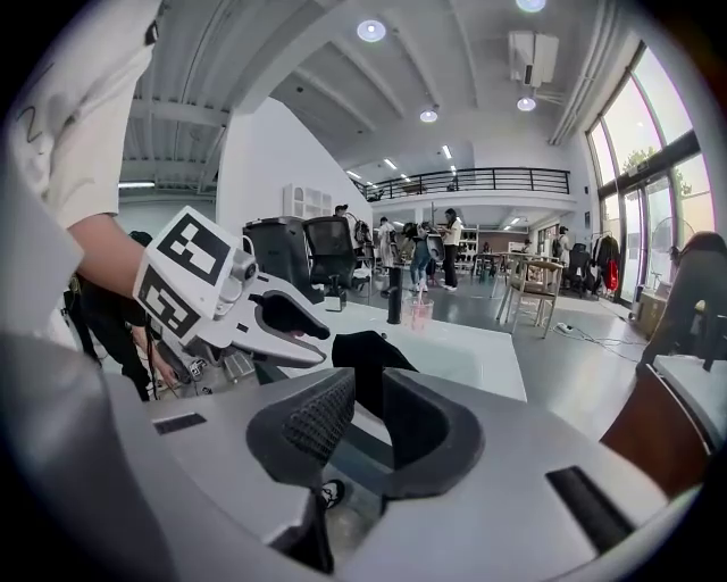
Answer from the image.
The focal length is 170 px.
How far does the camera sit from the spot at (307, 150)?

around 291 cm

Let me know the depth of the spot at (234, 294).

around 13 cm

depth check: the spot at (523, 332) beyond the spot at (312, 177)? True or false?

false

